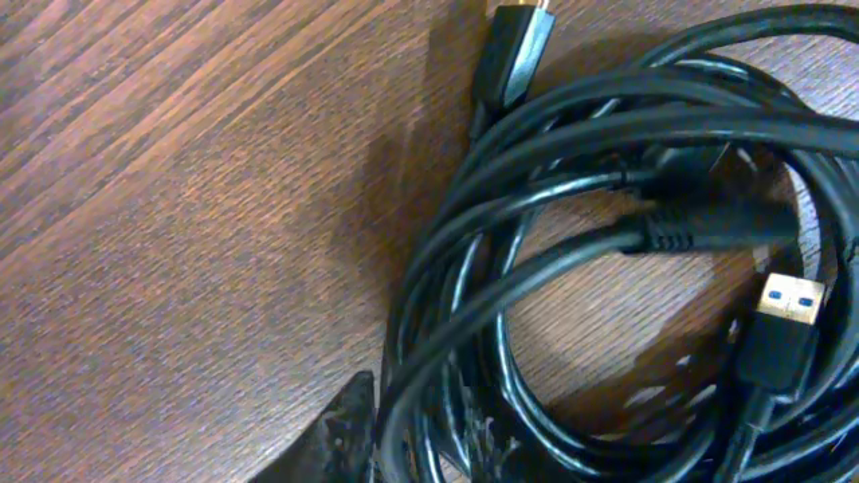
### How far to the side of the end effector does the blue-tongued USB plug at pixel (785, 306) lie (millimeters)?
right by 90

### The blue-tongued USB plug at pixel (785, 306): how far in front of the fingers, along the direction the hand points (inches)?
0.8

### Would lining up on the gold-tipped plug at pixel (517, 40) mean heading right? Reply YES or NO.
YES

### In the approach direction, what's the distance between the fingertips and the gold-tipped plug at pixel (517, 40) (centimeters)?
3.5

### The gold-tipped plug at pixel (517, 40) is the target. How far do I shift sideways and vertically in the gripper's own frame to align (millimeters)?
right by 20, up by 70

